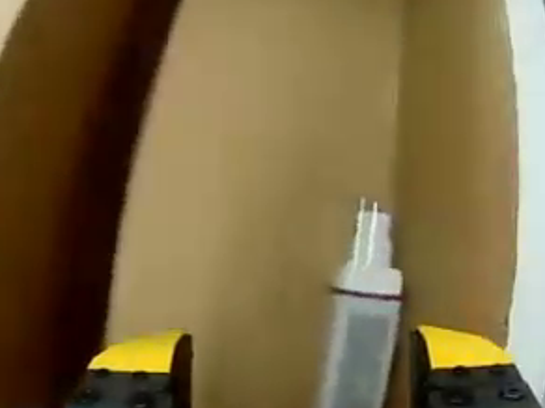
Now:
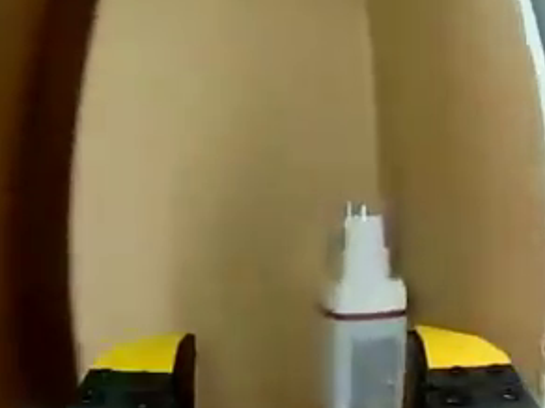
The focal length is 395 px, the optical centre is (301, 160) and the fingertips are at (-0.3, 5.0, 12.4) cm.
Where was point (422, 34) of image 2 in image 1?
[441, 68]
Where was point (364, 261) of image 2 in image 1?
[370, 250]
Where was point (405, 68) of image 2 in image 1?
[425, 96]
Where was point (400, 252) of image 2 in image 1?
[401, 248]
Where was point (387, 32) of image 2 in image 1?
[415, 66]
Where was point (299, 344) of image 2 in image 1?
[305, 319]
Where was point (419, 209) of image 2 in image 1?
[419, 213]
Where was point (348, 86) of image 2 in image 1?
[375, 109]
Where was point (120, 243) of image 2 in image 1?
[169, 215]
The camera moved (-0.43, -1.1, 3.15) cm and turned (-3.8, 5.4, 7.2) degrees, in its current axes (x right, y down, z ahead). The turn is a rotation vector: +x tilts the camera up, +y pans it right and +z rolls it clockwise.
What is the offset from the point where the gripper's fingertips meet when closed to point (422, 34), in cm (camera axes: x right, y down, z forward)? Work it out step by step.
In image 1: (441, 68)
Lens distortion: noticeable, but triangulation still works here
Corrected for the turn = (441, 68) rotated by (3.8, -5.4, -7.2) degrees = (389, 28)
Disparity in x = 389 - 422 = -33 px
Pixels from centre = 389 - 301 = 88 px
Depth = (focal length * move right - pixels from centre * move ahead) / disparity = (395 * (-0.43) - 88 * 3.15) / (-33) = (-169.85 - 277.2) / (-33) = -447.05 / (-33) = 13.5 cm
Right of the camera ~ 4.4 cm
Down from the camera ~ -4.6 cm
Offset = (right, down, depth) - fingertips = (4.4, -4.6, 13.5) - (-0.3, 5.0, 12.4) = (4.7, -9.6, 1.1) cm
Between the fingers? no
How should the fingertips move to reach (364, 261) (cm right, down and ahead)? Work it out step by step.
In image 1: (370, 250)
Lens distortion: small
Corrected for the turn = (370, 250) rotated by (3.8, -5.4, -7.2) degrees = (340, 215)
Disparity in y = 215 - 261 = -46 px
Pixels from centre = 215 - 160 = 55 px
Depth = (focal length * move down - pixels from centre * move ahead) / disparity = (395 * (-1.1) - 55 * 3.15) / (-46) = (-434.5 - 173.25) / (-46) = -607.75 / (-46) = 13.2 cm
Right of the camera ~ 2.2 cm
Down from the camera ~ 3.5 cm
Offset = (right, down, depth) - fingertips = (2.2, 3.5, 13.2) - (-0.3, 5.0, 12.4) = (2.5, -1.5, 0.8) cm
Between the fingers? maybe
